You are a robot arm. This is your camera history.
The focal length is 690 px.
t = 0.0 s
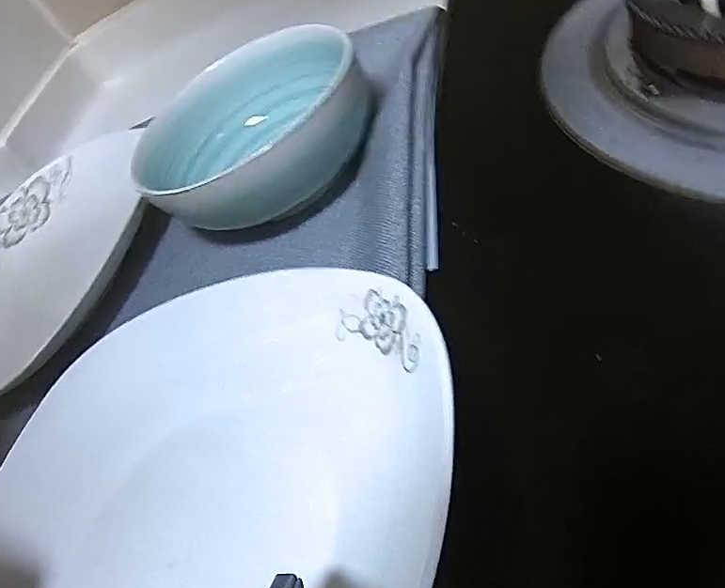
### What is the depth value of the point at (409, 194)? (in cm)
Roughly 28.7 cm from the viewpoint.

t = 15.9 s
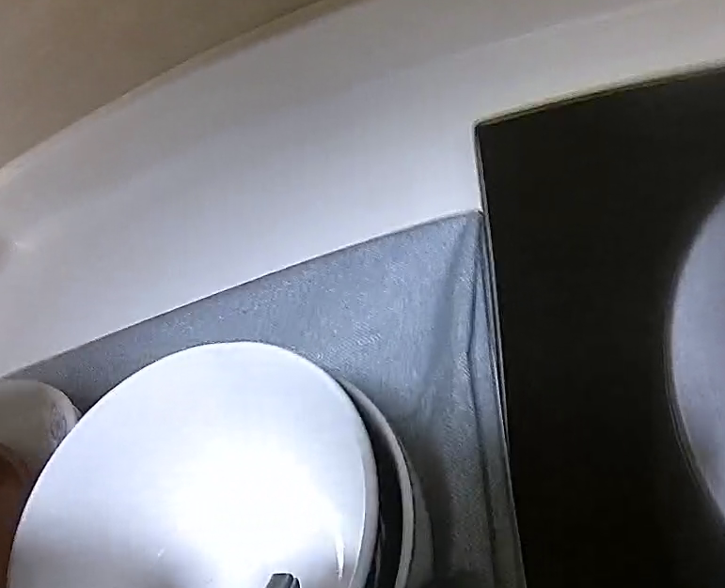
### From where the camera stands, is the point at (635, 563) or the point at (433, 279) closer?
Going with the point at (635, 563).

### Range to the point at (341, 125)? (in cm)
About 37.6 cm from the camera.

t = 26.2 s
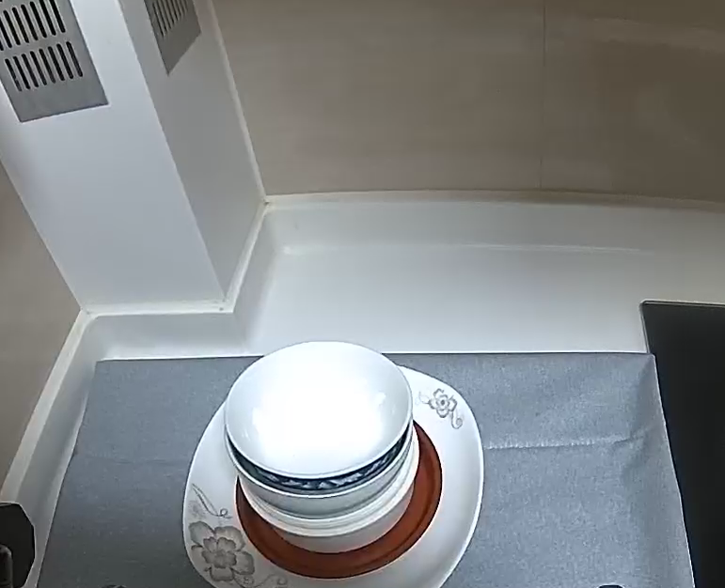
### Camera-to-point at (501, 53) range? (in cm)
The camera is 55.6 cm from the point at (501, 53).

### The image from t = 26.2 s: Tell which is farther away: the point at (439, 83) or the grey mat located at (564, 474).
The point at (439, 83), it's more distant.

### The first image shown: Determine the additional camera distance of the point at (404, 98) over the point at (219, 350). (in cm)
My estimate is 9.9 cm.

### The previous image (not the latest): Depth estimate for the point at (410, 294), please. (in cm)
I'd say 26.6 cm.

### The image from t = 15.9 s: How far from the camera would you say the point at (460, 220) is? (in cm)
I'd say 27.8 cm.

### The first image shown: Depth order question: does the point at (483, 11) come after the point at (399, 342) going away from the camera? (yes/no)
yes

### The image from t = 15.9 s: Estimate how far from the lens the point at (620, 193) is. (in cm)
The depth is 26.1 cm.

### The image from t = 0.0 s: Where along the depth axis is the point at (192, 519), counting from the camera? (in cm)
Roughly 20.4 cm from the viewpoint.

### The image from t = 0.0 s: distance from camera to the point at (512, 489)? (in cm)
19.0 cm or so.

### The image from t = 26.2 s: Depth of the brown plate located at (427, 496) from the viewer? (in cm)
46.6 cm from the camera.

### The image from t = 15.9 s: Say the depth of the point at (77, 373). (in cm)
The point at (77, 373) sits about 32.9 cm away.

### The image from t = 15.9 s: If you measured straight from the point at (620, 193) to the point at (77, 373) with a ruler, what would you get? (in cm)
Close to 26.2 cm.

